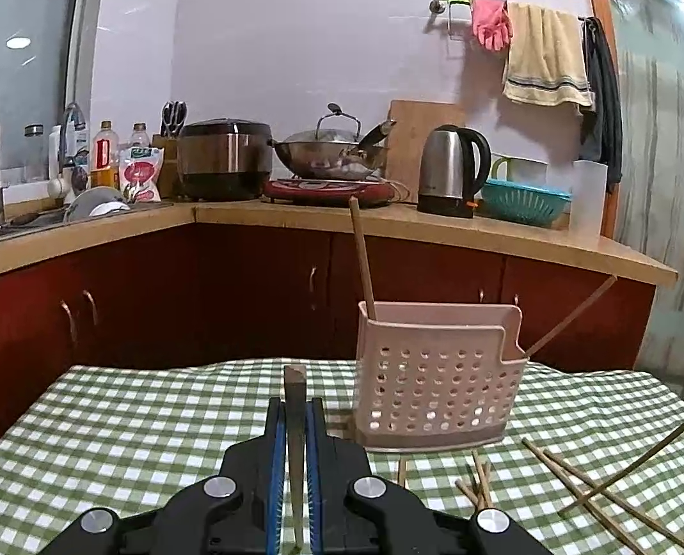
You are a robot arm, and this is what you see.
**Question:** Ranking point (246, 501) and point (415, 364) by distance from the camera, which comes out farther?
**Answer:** point (415, 364)

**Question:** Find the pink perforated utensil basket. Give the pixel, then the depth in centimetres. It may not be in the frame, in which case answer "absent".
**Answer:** (437, 387), 37 centimetres

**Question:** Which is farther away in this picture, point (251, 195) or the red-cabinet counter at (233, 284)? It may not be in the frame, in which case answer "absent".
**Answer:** point (251, 195)

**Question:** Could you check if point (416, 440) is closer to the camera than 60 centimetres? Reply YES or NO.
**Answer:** YES

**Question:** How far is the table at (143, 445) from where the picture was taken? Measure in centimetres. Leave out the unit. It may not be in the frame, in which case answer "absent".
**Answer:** 35

